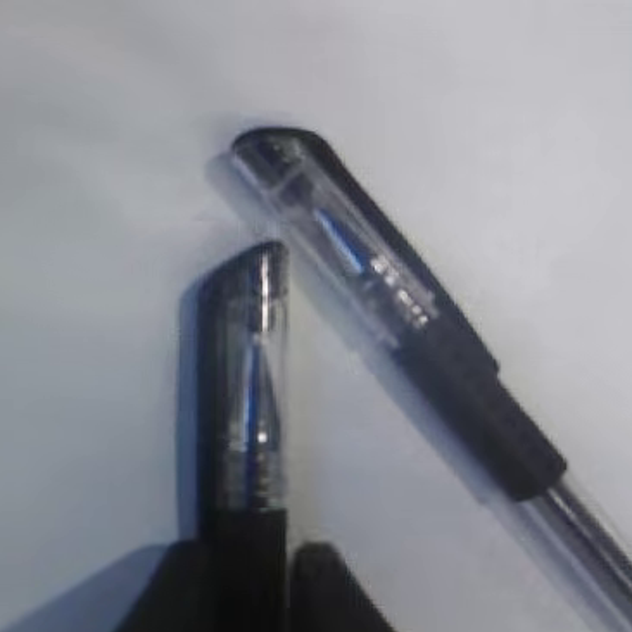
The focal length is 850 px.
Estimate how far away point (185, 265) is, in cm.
12.5
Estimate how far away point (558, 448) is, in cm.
13.3
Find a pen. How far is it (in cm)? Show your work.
Pixel: (244, 294)
Edges: (201, 534), (284, 535)
Size in the image = √((284 - 201)² + (535 - 534)²) = 83 px
Physical size ≈ 1.2 cm
Depth = focal length × physical size / size in the image = 850 × 1.2 / 83 = 12.3 cm
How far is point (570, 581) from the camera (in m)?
0.132
